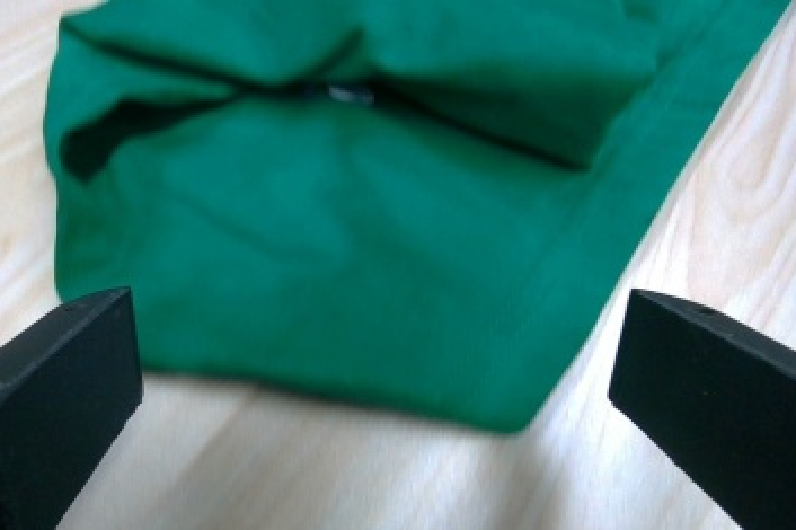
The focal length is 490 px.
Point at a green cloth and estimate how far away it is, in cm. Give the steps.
Pixel: (366, 251)
Edge pixels: (59, 215), (652, 215)
Size in pixels = 652 - 59 = 593 px
Physical size: about 16.6 cm
Depth = focal length * physical size / size in pixels = 490 * 16.6 / 593 = 13.7 cm
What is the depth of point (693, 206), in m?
0.148
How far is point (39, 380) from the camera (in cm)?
5.8
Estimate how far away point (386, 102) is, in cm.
15.7
